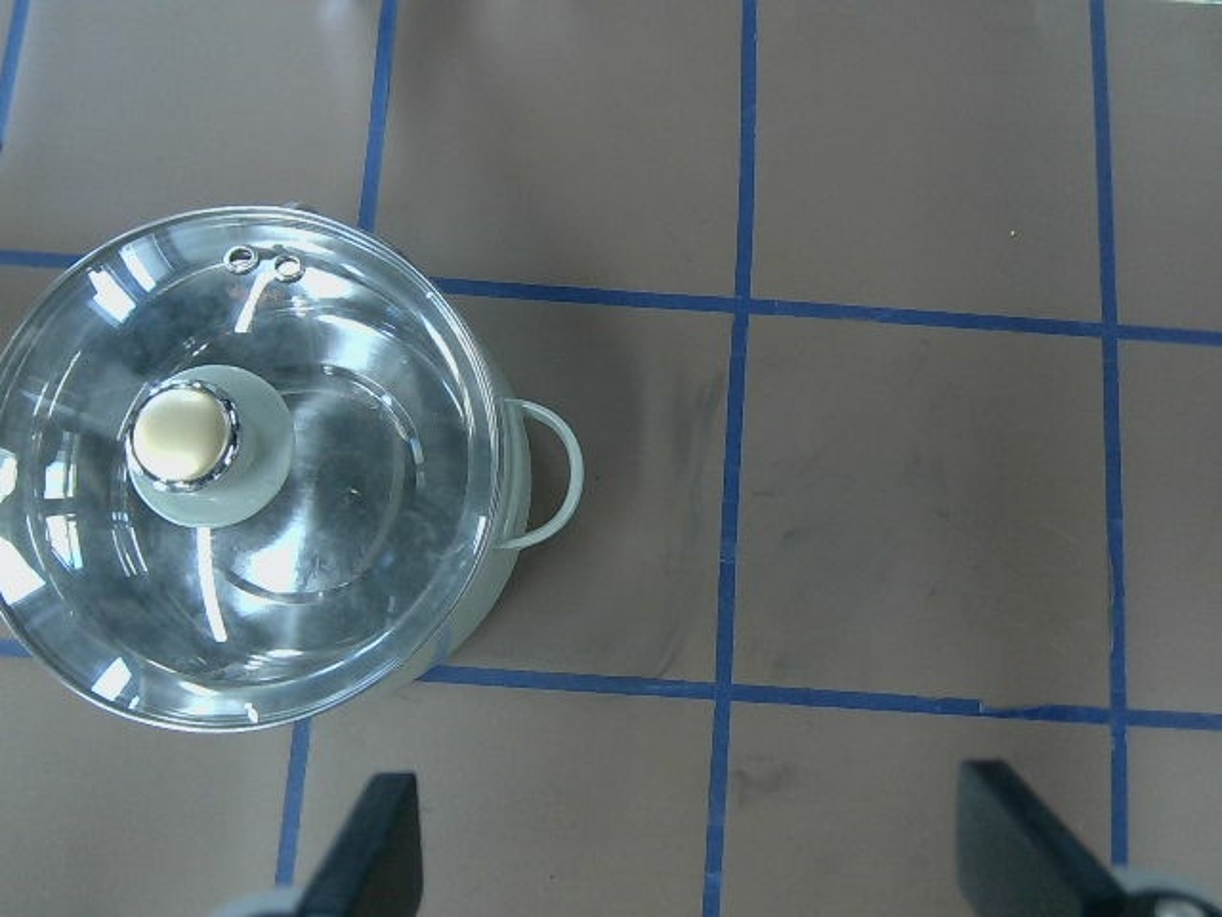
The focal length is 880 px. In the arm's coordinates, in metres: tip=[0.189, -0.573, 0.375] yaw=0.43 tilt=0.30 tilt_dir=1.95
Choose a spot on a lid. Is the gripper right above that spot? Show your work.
Lid: at (252, 444)
Where the gripper would land: (631, 684)
Offset right in the image ~ -0.158 m
Offset up in the image ~ 0.107 m
Image right, in the arm's axes = (cos(yaw), sin(yaw)) = (cos(0.43), sin(0.43)) = (0.909, 0.417)
Image up, in the arm's axes = (-sin(yaw), cos(yaw)) = (-0.417, 0.909)
Move = offset right * image right + offset up * image up = -0.158 * (0.909, 0.417) + 0.107 * (-0.417, 0.909) = (-0.188, 0.031) m
Target = tip + move = (0.189, -0.573) + (-0.188, 0.031) = (0.001, -0.542) m
Distance to move = sqrt((-0.188)**2 + 0.031**2) = 0.191 m
Lined up (within 0.02 m)? 0.191 >= 0.02, so no
